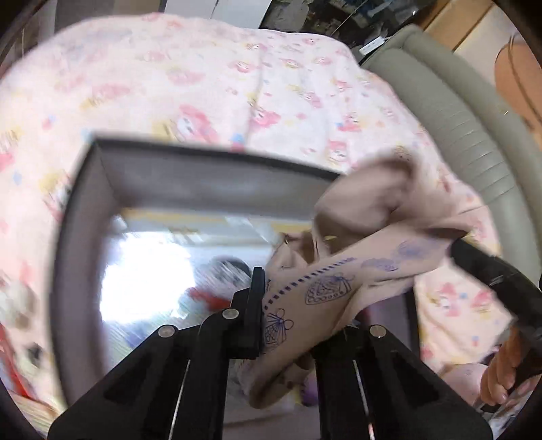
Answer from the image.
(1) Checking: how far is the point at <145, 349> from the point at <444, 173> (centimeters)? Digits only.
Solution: 71.8
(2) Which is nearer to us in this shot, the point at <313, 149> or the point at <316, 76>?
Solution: point at <313, 149>
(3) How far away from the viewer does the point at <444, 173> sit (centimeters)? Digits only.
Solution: 45.0
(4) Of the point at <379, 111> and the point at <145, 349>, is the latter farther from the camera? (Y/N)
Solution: N.
